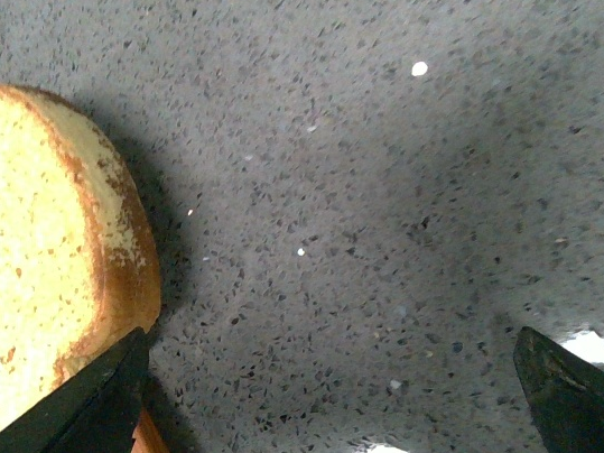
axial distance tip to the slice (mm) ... 30
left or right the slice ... left
